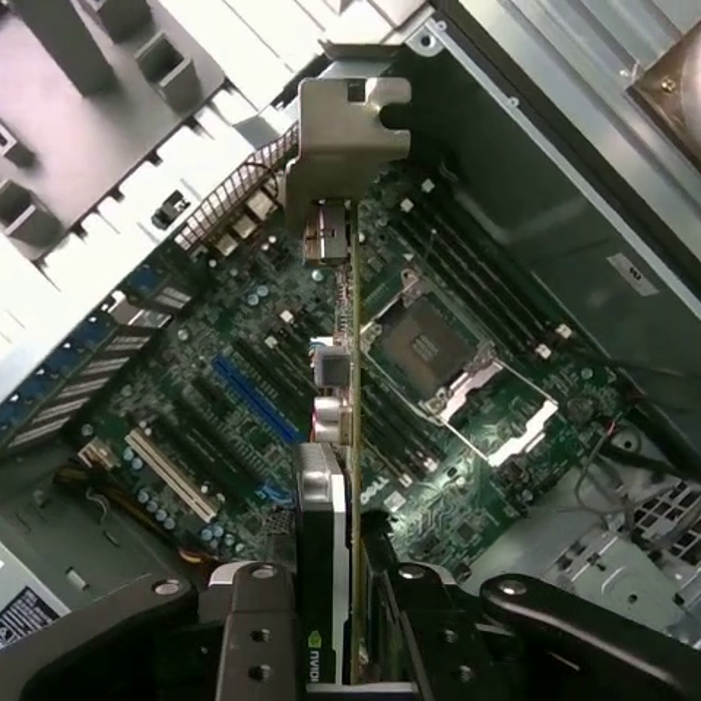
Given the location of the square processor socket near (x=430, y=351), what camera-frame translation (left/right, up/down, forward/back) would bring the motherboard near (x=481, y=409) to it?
1.5 in to the left, 1.7 in up, 0.1 in back

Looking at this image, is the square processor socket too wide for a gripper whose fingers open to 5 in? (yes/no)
no

